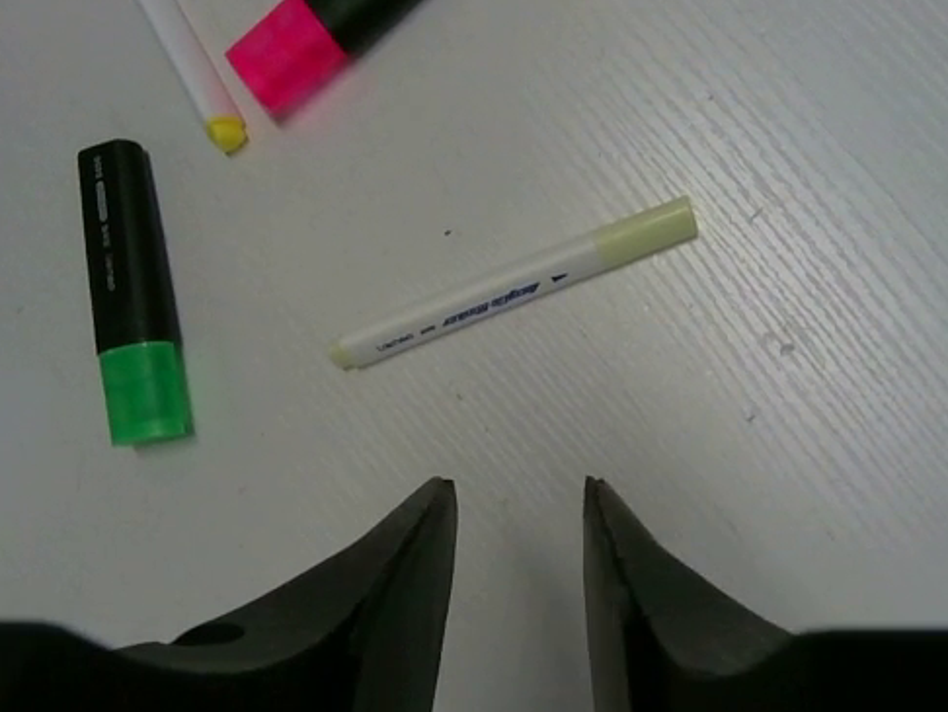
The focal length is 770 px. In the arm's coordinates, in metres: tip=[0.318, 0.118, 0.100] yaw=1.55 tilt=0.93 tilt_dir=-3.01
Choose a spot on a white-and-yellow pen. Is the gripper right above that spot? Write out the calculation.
White-and-yellow pen: at (513, 285)
Going straight down, the gripper lands at: (589, 475)
Gap right in the image ~ -0.023 m
Gap up in the image ~ 0.059 m
Image right, in the arm's axes = (cos(yaw), sin(yaw)) = (cos(1.55), sin(1.55)) = (0.021, 1.000)
Image up, in the arm's axes = (-sin(yaw), cos(yaw)) = (-1.000, 0.021)
Move = gap right * image right + gap up * image up = -0.023 * (0.021, 1.000) + 0.059 * (-1.000, 0.021) = (-0.059, -0.022) m
New position = tip + move = (0.318, 0.118) + (-0.059, -0.022) = (0.259, 0.096) m
Distance to move = sqrt((-0.059)**2 + (-0.022)**2) = 0.063 m
Lined up (within 0.02 m)? 0.063 >= 0.02, so no
